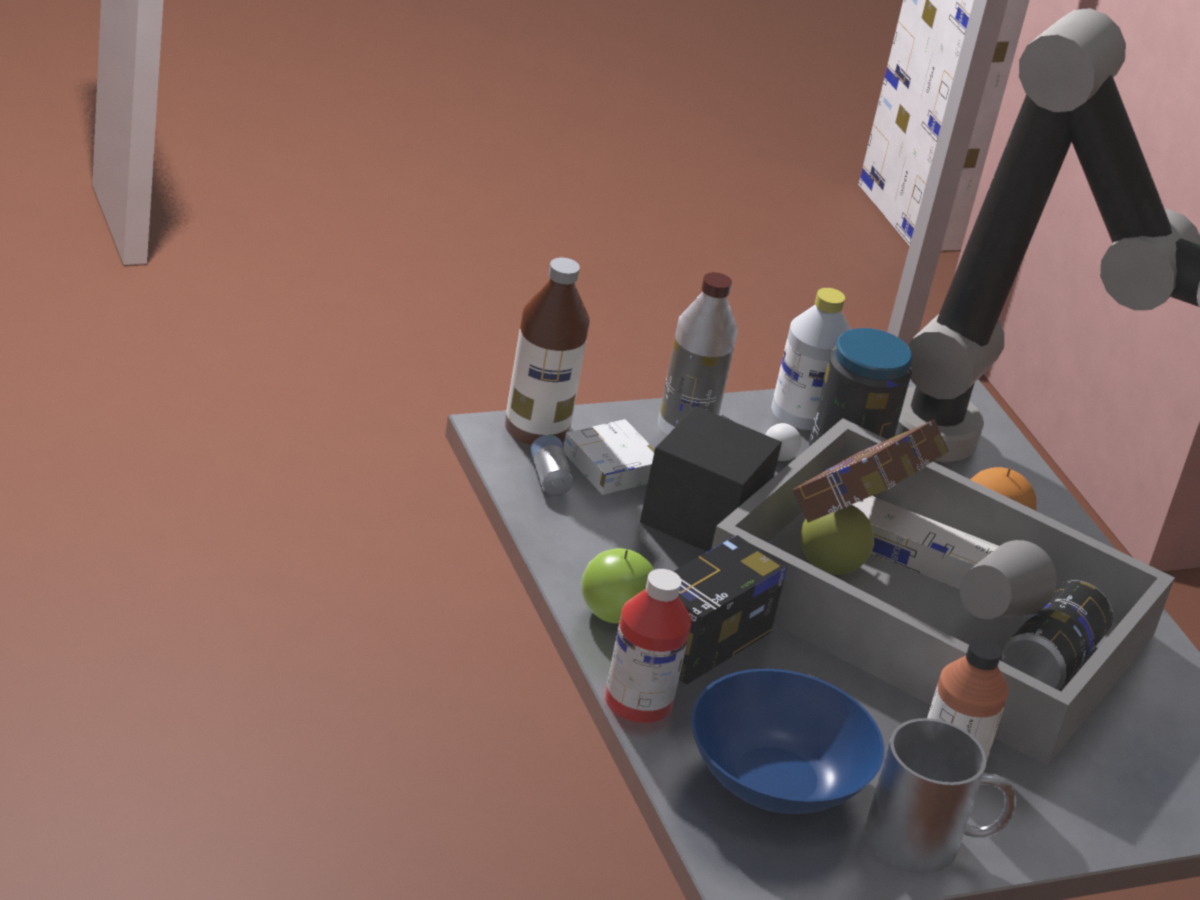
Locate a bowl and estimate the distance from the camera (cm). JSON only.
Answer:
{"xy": [786, 740], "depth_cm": 232.8}

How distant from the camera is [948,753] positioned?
2241 millimetres

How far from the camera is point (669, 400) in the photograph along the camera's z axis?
8.841 ft

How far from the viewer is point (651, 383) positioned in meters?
4.07

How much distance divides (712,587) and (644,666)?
12.6 centimetres

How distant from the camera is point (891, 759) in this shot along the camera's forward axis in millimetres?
2186

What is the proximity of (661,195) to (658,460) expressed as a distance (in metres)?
2.11

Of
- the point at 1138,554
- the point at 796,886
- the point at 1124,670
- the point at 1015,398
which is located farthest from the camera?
the point at 1015,398

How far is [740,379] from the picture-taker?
4.12 m

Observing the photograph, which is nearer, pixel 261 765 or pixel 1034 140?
pixel 1034 140

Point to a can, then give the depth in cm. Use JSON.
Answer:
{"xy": [1060, 634], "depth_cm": 242.1}

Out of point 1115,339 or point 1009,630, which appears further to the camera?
point 1115,339

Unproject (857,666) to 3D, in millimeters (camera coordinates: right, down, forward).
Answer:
(247, 208, 2441)

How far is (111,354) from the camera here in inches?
153.67

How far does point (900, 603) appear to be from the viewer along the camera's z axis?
253.0cm

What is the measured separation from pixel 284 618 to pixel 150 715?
271mm

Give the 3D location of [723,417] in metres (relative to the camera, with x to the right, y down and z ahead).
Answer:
(0.126, -0.033, 2.587)

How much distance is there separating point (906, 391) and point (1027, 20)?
153.5 cm

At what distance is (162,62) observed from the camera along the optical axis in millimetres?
4703
